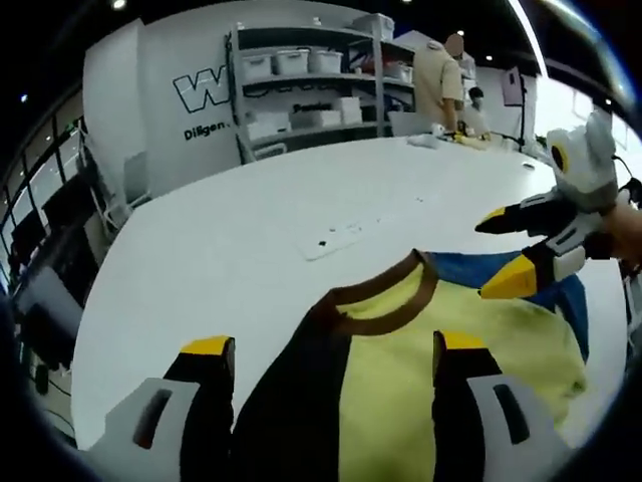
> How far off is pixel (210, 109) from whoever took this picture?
1.67 meters
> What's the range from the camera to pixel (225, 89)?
1.64 meters
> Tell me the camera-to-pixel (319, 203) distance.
0.40 meters
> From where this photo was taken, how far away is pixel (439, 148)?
0.80 meters
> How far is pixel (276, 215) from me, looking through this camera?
0.37 meters
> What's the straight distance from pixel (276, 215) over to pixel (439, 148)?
0.84 meters
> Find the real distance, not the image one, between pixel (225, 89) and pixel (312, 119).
1.12 meters
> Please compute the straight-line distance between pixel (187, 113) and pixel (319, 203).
2.20 meters
